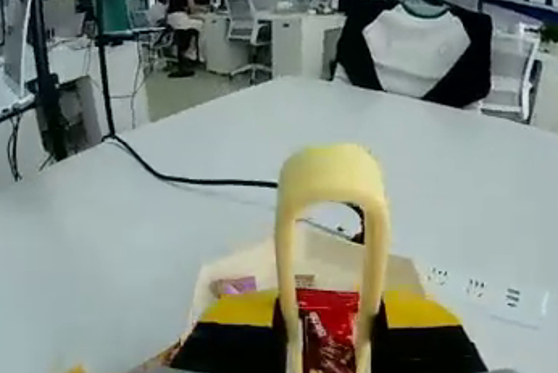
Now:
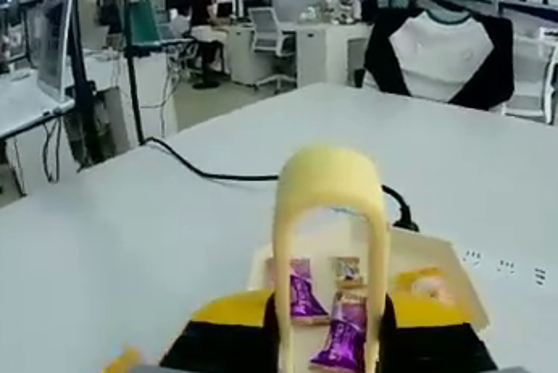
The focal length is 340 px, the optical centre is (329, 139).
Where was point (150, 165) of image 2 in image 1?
[110, 164]
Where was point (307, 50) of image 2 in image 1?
[282, 40]
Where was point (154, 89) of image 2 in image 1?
[125, 79]
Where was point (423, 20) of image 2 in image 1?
[398, 13]
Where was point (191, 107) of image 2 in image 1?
[165, 96]
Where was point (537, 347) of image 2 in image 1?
out of view
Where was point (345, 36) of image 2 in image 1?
[322, 26]
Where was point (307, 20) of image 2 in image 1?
[283, 9]
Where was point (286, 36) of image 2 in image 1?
[261, 25]
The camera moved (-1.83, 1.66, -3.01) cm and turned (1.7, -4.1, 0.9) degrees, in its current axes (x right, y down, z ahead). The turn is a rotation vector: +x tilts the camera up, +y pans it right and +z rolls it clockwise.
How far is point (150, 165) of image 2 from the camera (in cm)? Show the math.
Match in image 1: (110, 164)
Lens distortion: too large to triangulate
Depth by eye ≈ 54.9 cm
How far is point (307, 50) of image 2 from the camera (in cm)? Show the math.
Match in image 1: (282, 40)
Lens distortion: small
Without the rotation = (282, 40) rotated by (-1.7, 4.1, -0.9) degrees = (305, 52)
Parallax in x = 305 - 307 = -2 px, too small to triangulate
Depth by eye ≈ 337.2 cm
